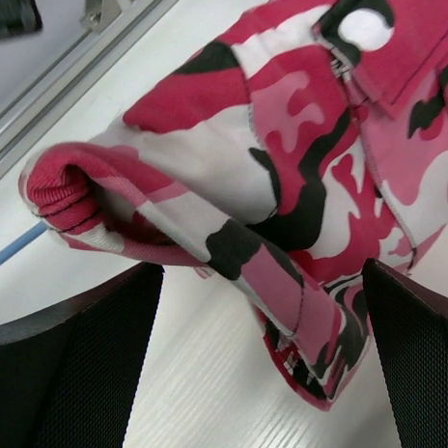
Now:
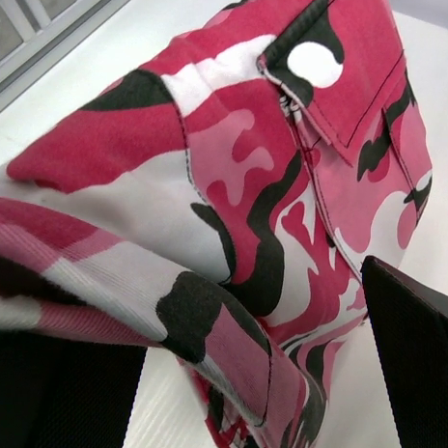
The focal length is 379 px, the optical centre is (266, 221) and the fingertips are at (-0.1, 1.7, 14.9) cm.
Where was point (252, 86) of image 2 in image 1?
[306, 51]
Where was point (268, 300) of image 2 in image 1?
[309, 234]
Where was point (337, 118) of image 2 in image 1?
[384, 78]
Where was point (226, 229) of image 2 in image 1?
[275, 170]
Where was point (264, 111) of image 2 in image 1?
[316, 73]
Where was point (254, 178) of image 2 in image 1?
[306, 130]
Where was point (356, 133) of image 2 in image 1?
[404, 92]
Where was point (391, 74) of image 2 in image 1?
[447, 35]
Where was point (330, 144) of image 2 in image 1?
[375, 101]
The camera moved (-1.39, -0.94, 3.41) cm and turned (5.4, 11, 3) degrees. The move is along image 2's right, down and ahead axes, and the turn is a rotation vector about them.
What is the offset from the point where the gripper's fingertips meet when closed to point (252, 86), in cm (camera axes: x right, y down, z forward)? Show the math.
Same point in image 1: (306, 51)
Lens distortion: small
Without the rotation = (306, 51) rotated by (-5.4, -11, -3) degrees = (225, 92)
Parallax in x = 225 - 252 = -27 px
Pixels from centre = 225 - 266 = -41 px
Depth = (focal length * move right - pixels from centre * move ahead) / parallax = (379 * (-1.39) - (-41) * 3.41) / (-27) = (-526.81 - (-139.81)) / (-27) = -387 / (-27) = 14.3 cm
Right of the camera = (x - centre x) * depth / focal length = (252 - 266) * 14.3 / 379 = -0.5 cm
Down from the camera = (y - centre y) * depth / focal length = (86 - 221) * 14.3 / 379 = -5.1 cm
Offset = (right, down, depth) - fingertips = (-0.5, -5.1, 14.3) - (-0.1, 1.7, 14.9) = (-0.4, -6.8, -0.6) cm
Between the fingers? no
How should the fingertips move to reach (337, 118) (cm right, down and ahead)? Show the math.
Same point in image 1: (384, 78)
Lens distortion: small
Without the rotation = (384, 78) rotated by (-5.4, -11, -3) degrees = (299, 118)
Parallax in x = 299 - 337 = -38 px
Pixels from centre = 299 - 266 = 33 px
Depth = (focal length * move right - pixels from centre * move ahead) / parallax = (379 * (-1.39) - 33 * 3.41) / (-38) = (-526.81 - 112.53) / (-38) = -639.34 / (-38) = 16.8 cm
Right of the camera = (x - centre x) * depth / focal length = (337 - 266) * 16.8 / 379 = 3.1 cm
Down from the camera = (y - centre y) * depth / focal length = (118 - 221) * 16.8 / 379 = -4.6 cm
Offset = (right, down, depth) - fingertips = (3.1, -4.6, 16.8) - (-0.1, 1.7, 14.9) = (3.2, -6.3, 1.9) cm
Between the fingers? no
